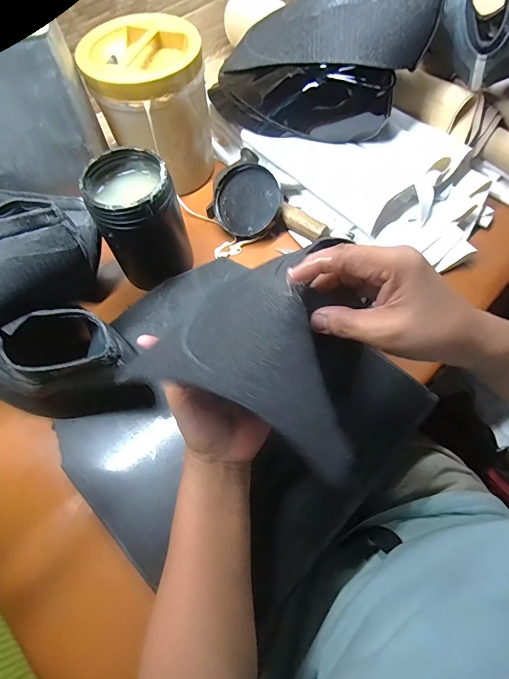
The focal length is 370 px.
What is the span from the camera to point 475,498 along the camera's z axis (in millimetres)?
453

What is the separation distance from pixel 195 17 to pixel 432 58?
390 mm

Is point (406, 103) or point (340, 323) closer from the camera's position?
point (340, 323)

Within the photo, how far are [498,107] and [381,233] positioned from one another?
216 mm

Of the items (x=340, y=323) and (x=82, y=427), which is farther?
(x=82, y=427)

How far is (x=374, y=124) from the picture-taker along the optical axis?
1.474ft

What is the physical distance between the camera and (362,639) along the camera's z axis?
0.286 meters

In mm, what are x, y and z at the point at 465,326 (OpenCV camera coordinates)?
(145, -9, 256)

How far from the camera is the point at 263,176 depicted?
1.621ft

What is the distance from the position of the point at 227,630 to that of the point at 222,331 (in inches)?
8.35

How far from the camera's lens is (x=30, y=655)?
31.6 cm

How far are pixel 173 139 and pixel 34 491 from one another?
44.7cm

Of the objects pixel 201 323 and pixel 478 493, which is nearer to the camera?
pixel 201 323

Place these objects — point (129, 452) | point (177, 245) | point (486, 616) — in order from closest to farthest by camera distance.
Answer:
1. point (486, 616)
2. point (129, 452)
3. point (177, 245)

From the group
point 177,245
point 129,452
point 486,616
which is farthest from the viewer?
point 177,245

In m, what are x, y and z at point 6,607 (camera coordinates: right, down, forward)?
(-0.219, 0.236, 0.327)

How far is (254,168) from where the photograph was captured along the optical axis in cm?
49.7

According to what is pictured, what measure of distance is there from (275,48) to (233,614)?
0.587 m

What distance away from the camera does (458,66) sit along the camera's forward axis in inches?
17.18

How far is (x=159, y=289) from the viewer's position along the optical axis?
1.504 ft

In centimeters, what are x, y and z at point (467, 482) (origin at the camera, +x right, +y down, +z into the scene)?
(27.2, 18.3, 47.5)

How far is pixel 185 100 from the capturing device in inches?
18.38

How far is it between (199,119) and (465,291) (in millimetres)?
415
